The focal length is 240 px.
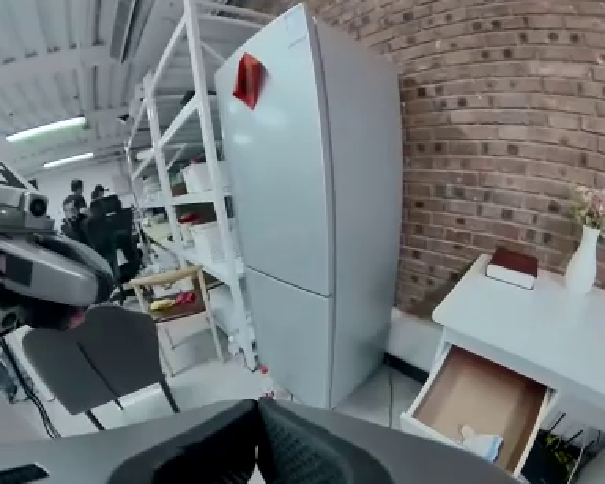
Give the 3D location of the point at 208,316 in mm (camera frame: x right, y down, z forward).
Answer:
(-563, 447, 1332)

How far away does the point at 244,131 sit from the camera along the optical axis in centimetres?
90.3

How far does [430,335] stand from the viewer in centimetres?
121.3

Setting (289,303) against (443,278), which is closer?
(289,303)

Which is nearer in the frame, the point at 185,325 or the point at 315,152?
the point at 315,152

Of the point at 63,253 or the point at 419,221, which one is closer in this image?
the point at 63,253

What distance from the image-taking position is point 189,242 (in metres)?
2.012

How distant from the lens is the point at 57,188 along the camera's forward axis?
383.9 cm

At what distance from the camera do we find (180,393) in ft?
3.784

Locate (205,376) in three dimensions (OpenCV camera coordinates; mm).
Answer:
(-611, 871, 1320)

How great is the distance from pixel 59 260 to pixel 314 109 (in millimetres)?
704

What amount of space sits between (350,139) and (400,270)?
0.832 metres

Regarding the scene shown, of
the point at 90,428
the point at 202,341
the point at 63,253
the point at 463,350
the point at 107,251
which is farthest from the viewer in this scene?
the point at 107,251

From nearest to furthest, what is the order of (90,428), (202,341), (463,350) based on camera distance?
1. (463,350)
2. (90,428)
3. (202,341)

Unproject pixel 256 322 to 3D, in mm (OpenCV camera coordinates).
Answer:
(-252, 448, 1270)

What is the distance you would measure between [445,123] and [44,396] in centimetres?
290.7

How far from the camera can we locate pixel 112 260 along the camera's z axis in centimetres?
194.9

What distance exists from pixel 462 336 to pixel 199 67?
4.603 ft

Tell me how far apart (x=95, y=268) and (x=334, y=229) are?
697mm

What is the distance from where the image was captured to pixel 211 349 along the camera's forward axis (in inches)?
62.50

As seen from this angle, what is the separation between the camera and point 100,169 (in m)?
4.558

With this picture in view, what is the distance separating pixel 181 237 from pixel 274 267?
1.421 meters

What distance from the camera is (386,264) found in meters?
1.142
